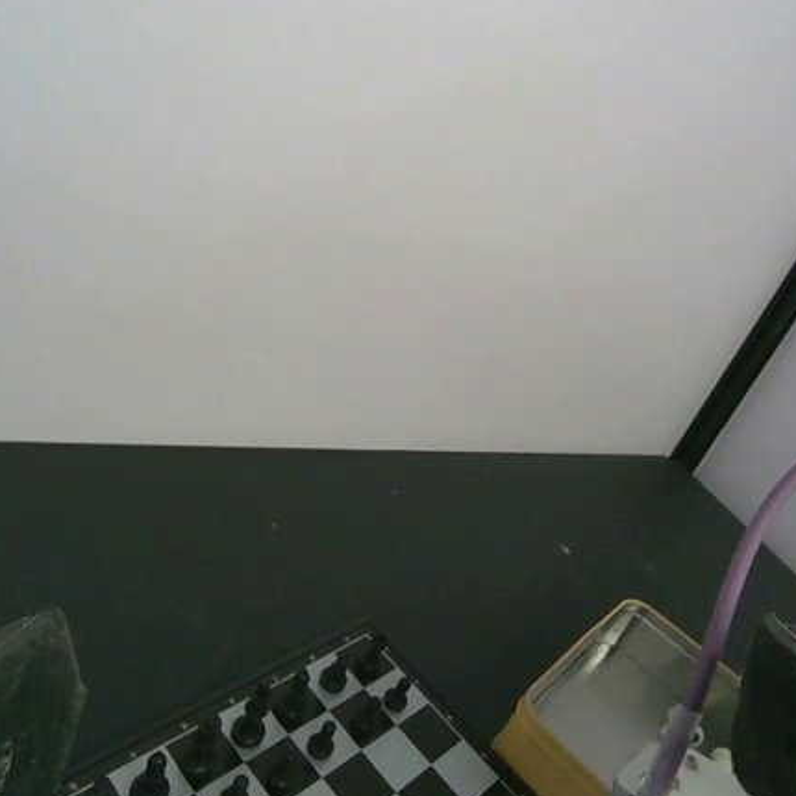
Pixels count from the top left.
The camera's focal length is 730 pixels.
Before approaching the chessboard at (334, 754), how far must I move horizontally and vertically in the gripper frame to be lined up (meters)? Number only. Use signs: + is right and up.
(-0.048, -0.292)
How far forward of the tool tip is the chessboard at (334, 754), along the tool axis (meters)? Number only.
0.222
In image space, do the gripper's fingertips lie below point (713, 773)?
no
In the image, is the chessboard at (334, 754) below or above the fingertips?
below
